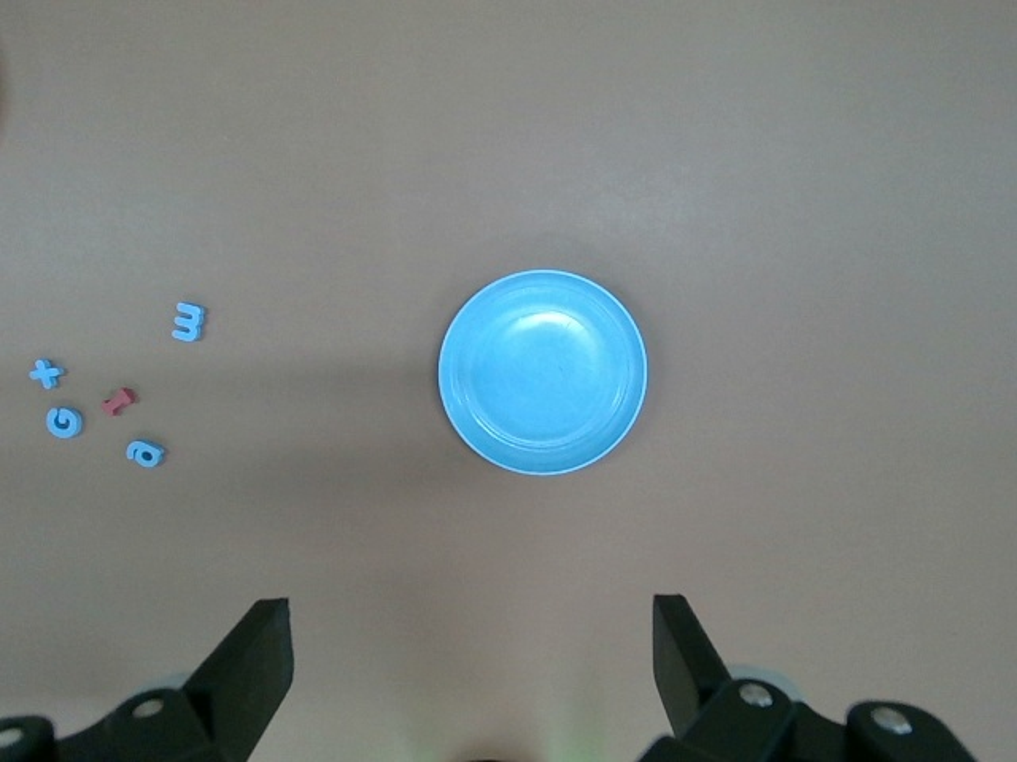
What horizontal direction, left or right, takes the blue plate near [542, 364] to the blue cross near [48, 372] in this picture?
left
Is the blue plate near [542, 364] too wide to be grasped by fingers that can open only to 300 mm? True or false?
False
